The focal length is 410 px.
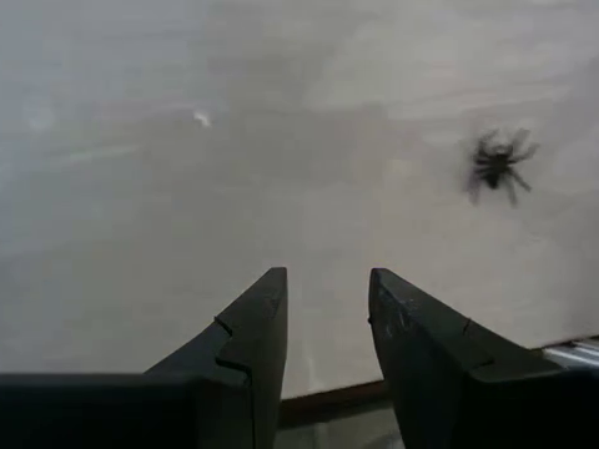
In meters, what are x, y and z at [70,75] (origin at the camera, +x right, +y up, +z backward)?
(-0.084, 0.055, -0.147)

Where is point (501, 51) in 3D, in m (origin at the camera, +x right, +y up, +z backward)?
(0.080, 0.069, -0.160)

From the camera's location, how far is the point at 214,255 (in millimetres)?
177

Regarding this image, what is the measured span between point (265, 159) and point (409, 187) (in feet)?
0.208

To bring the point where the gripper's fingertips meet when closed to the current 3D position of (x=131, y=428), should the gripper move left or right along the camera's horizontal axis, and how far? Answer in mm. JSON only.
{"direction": "left", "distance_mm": 25}

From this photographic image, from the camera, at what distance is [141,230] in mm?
170

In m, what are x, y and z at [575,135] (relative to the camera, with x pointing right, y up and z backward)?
(0.121, 0.039, -0.176)

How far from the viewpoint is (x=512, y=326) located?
0.207 metres

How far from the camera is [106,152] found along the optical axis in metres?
0.158

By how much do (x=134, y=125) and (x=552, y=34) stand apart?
168 millimetres

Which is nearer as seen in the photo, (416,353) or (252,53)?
(416,353)

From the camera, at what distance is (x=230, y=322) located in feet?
0.243

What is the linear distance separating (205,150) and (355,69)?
6.6cm

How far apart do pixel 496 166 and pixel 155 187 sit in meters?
0.145

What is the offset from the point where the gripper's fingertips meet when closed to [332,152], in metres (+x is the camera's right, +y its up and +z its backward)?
(0.003, 0.048, -0.058)

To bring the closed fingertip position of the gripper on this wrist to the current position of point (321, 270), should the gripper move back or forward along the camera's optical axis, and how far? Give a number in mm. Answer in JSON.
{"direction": "forward", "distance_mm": 76}

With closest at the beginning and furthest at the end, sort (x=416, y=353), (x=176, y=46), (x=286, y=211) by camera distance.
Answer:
(x=416, y=353), (x=176, y=46), (x=286, y=211)

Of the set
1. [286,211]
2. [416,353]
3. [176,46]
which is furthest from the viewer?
[286,211]

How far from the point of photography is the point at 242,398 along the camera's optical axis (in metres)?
0.051

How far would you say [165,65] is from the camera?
0.149 metres

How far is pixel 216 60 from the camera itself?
0.150m

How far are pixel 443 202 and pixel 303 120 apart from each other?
0.072 meters

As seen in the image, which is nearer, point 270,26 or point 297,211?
point 270,26

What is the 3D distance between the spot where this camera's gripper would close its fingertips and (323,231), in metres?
0.071

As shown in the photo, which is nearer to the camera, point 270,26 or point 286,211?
point 270,26

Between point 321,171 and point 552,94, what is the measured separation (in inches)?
4.01

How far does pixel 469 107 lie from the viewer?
0.546 feet
